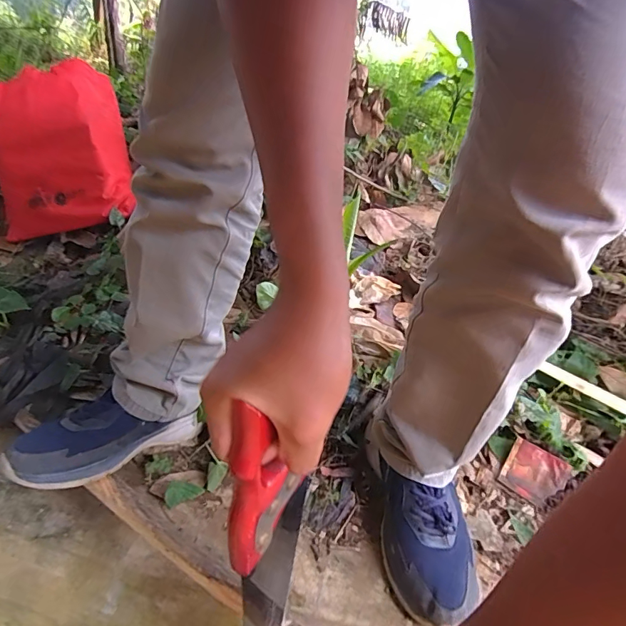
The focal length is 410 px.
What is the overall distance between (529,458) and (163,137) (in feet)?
2.376

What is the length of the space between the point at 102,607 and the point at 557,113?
2.366 ft

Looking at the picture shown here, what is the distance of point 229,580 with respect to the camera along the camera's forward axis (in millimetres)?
460

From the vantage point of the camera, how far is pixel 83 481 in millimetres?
523

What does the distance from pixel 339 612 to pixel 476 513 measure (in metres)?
0.252

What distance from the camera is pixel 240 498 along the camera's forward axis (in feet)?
0.873

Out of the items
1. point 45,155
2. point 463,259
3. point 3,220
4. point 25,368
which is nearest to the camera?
point 463,259

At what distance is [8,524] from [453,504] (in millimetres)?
570

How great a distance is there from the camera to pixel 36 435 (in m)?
0.525

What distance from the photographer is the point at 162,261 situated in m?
0.454

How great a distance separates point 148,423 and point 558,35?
24.14 inches

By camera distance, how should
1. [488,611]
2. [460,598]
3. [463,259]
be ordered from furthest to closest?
[460,598], [463,259], [488,611]

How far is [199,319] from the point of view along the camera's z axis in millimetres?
510

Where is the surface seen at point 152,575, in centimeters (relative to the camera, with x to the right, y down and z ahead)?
(-19.5, 31.0, 51.3)

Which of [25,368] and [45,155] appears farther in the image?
[45,155]

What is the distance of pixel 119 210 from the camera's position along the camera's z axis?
1049 mm

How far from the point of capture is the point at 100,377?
71.3cm

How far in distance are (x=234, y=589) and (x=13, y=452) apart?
303 mm

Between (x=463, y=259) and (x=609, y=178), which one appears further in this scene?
(x=463, y=259)

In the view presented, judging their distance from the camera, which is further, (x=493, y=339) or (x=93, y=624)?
(x=93, y=624)

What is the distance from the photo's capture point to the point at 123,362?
1.778 ft

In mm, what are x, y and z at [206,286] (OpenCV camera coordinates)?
(-130, -36, 492)

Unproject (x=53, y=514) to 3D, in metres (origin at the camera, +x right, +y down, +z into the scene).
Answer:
(-0.339, 0.257, 0.541)
